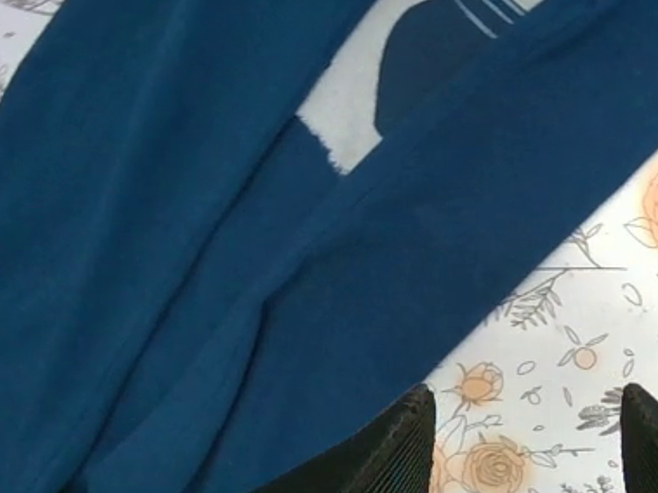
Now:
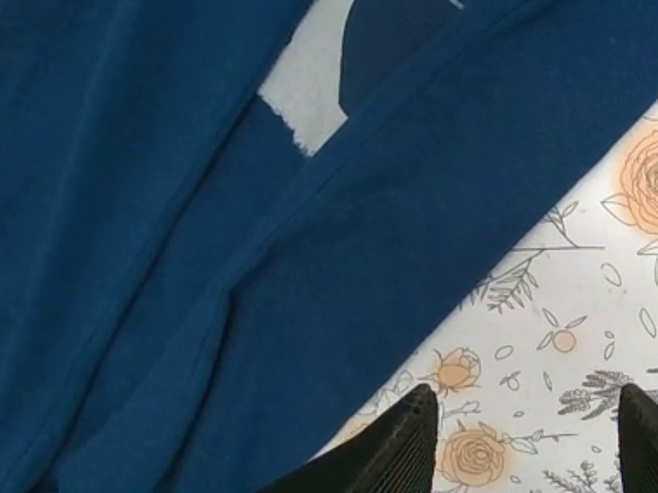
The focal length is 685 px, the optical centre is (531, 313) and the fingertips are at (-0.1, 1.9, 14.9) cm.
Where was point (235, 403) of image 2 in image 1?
[262, 411]
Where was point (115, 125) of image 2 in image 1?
[159, 141]
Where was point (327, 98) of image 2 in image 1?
[362, 119]
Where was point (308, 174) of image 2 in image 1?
[341, 191]
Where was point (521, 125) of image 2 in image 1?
[549, 149]
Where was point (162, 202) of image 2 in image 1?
[200, 214]
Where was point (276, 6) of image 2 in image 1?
[319, 31]
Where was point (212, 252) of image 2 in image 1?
[247, 264]
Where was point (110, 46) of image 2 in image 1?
[158, 65]
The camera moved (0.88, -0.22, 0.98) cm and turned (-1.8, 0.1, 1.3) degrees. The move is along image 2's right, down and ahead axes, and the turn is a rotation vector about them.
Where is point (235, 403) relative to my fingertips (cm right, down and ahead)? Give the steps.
Match in image 1: (262, 411)
Lens distortion: small
With the camera's turn undone = (262, 411) rotated by (1.8, -0.1, -1.3) degrees = (264, 395)
Parallax in x = 264 - 235 = 29 px
Pixels from centre = 264 - 531 = -267 px
Depth = (focal length * move right - pixels from centre * move ahead) / parallax = (685 * 0.88 - (-267) * 0.98) / 29 = (602.8 - (-261.66)) / 29 = 864.46 / 29 = 29.8 cm
Right of the camera = (x - centre x) * depth / focal length = (235 - 531) * 29.8 / 685 = -12.9 cm
Down from the camera = (y - centre y) * depth / focal length = (403 - 313) * 29.8 / 685 = 3.9 cm
Offset = (right, down, depth) - fingertips = (-12.9, 3.9, 29.8) - (-0.1, 1.9, 14.9) = (-12.8, 2.0, 14.9) cm
Would closing now pinch that exact spot? no
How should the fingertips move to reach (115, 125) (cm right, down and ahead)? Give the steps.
Match in image 1: (159, 141)
Lens distortion: small
With the camera's turn undone = (159, 141) rotated by (1.8, -0.1, -1.3) degrees = (150, 126)
Parallax in x = 150 - 115 = 35 px
Pixels from centre = 150 - 531 = -381 px
Depth = (focal length * move right - pixels from centre * move ahead) / parallax = (685 * 0.88 - (-381) * 0.98) / 35 = (602.8 - (-373.38)) / 35 = 976.18 / 35 = 27.9 cm
Right of the camera ≈ -17.2 cm
Down from the camera ≈ -7.7 cm
Offset = (right, down, depth) - fingertips = (-17.2, -7.7, 27.9) - (-0.1, 1.9, 14.9) = (-17.1, -9.6, 13.0) cm
Would closing now pinch that exact spot? no
